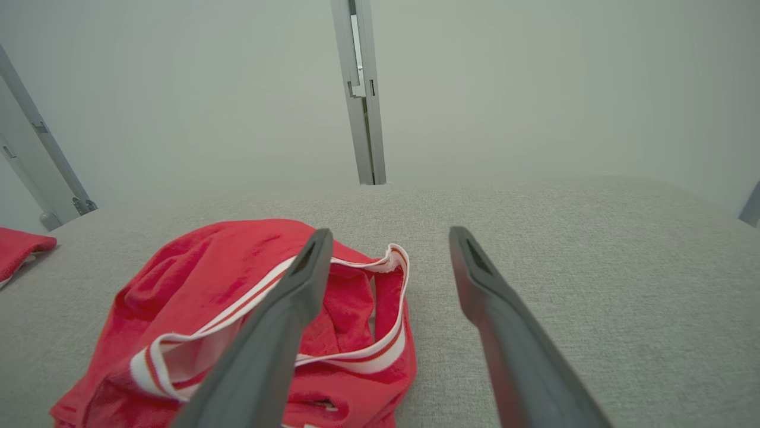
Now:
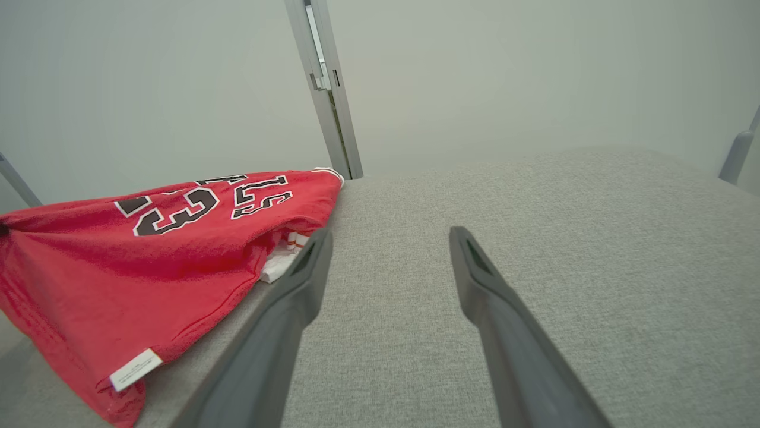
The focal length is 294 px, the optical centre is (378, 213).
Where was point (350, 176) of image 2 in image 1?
[374, 182]
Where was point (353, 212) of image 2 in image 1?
[383, 215]
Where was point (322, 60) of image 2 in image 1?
[360, 68]
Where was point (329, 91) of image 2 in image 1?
[363, 99]
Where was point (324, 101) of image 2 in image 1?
[357, 109]
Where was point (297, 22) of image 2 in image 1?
[341, 28]
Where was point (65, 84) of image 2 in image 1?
[116, 68]
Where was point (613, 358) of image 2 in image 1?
[626, 369]
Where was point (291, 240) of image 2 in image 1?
hidden
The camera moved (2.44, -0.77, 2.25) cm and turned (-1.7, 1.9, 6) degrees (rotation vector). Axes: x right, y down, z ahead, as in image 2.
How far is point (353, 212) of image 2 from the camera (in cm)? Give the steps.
Match in image 1: (383, 215)
Lens distortion: small
Corrected for the turn = (383, 215) rotated by (1.7, -1.9, -6) degrees = (373, 206)
Disparity in x = 373 - 353 = 20 px
Pixels from centre = 373 - 378 = -5 px
Depth = (focal length * move right - pixels from centre * move ahead) / disparity = (294 * 2.44 - (-5) * 2.25) / 20 = (717.36 - (-11.25)) / 20 = 728.61 / 20 = 36.4 cm
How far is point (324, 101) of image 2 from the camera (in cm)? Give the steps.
Match in image 1: (357, 109)
Lens distortion: small
Corrected for the turn = (357, 109) rotated by (1.7, -1.9, -6) degrees = (336, 102)
Disparity in x = 336 - 324 = 12 px
Pixels from centre = 336 - 378 = -42 px
Depth = (focal length * move right - pixels from centre * move ahead) / disparity = (294 * 2.44 - (-42) * 2.25) / 12 = (717.36 - (-94.5)) / 12 = 811.86 / 12 = 67.7 cm
